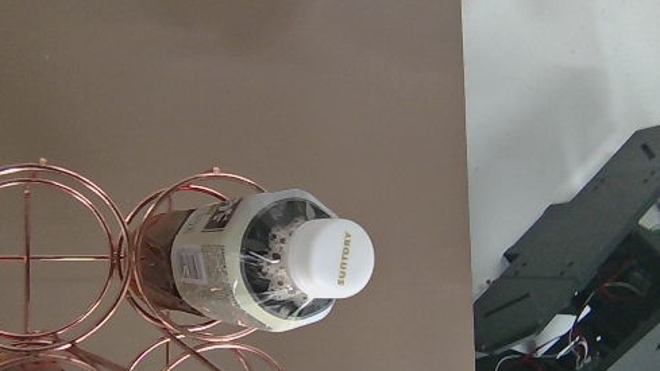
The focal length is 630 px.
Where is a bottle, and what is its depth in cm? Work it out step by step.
Position in the image: (263, 261)
Edge pixels: (242, 199), (269, 330)
Apparent size = √((269 - 242)² + (330 - 199)²) = 134 px
Actual size ≈ 5.9 cm
Depth = focal length · actual size / apparent size = 630 · 5.9 / 134 = 27.7 cm
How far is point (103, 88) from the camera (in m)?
0.516
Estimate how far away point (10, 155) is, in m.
0.489
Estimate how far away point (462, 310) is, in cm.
63.0
